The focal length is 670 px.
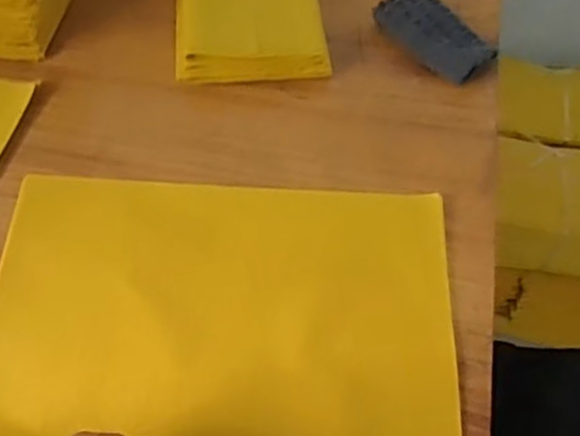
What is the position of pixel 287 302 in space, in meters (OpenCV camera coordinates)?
(-0.003, 0.058, 0.460)

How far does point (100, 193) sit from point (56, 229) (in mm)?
45

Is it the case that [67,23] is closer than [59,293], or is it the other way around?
[59,293]

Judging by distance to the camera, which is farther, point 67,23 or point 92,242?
point 67,23

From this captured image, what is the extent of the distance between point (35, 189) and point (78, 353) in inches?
5.65

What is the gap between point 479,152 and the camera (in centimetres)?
54.5

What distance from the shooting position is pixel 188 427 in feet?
1.385

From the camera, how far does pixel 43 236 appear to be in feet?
1.582

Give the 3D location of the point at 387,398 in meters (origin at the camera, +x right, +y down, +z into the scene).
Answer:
(0.060, 0.113, 0.428)

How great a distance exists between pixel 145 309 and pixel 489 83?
344mm

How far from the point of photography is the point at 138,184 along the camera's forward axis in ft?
1.690

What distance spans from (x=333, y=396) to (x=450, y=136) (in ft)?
0.787

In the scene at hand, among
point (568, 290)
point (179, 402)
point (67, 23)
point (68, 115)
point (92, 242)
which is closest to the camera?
point (179, 402)

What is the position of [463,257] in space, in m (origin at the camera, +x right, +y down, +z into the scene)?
(0.123, 0.028, 0.496)

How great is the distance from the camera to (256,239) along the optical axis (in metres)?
0.479

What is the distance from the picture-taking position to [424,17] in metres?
0.590

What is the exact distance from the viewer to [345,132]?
0.556 m

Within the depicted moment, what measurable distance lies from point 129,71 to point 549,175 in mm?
473

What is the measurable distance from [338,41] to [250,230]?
0.732 ft

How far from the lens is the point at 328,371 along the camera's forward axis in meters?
0.439

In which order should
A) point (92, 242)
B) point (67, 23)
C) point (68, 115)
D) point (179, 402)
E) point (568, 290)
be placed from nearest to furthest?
point (179, 402)
point (92, 242)
point (68, 115)
point (67, 23)
point (568, 290)

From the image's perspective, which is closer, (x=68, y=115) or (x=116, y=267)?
(x=116, y=267)

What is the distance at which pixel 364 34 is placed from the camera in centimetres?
62.0
